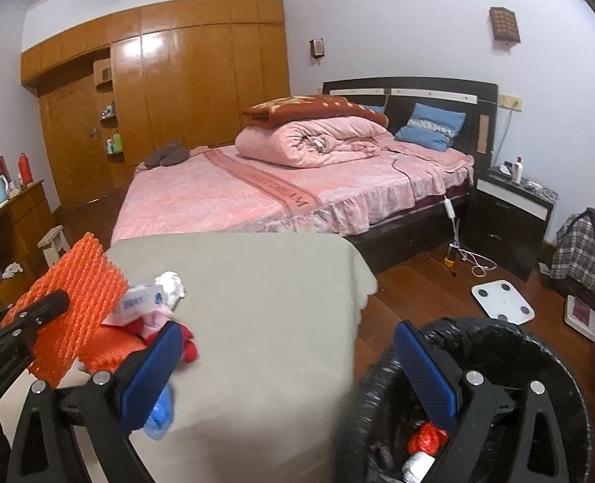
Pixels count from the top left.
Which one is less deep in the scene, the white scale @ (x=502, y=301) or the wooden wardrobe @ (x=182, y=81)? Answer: white scale
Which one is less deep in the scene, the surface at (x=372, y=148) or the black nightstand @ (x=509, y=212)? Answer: black nightstand @ (x=509, y=212)
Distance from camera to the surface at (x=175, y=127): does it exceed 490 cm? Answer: No.
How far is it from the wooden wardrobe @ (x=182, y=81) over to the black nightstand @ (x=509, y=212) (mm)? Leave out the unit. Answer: 3389
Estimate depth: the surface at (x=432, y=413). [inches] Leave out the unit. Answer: 2.6
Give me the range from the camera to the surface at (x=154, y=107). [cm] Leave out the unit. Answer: 245.6
